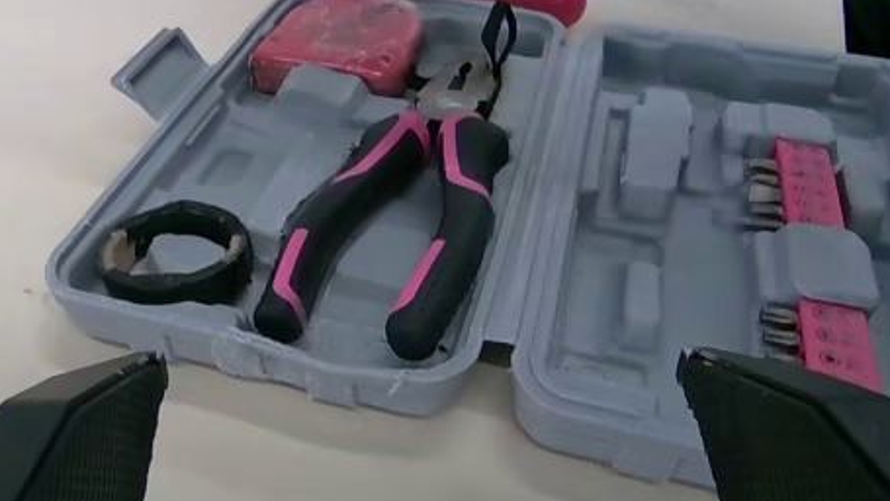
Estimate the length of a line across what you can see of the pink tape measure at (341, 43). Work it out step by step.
Real size ≈ 6.0 cm
Opposite edges: (261, 41), (419, 46)
Size in the image = √((419 − 261)² + (46 − 41)²) = 158 px
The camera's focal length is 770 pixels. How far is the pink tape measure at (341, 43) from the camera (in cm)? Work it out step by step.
Distance from the camera = focal length × real size ÷ size in the image = 770 × 6.0 ÷ 158 = 29.2 cm
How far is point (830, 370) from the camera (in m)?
0.181
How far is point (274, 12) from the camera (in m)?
0.314
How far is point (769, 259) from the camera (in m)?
0.213
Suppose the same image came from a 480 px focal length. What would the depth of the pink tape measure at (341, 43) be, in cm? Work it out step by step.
Distance from the camera = focal length × real size ÷ size in the image = 480 × 6.0 ÷ 158 = 18.2 cm
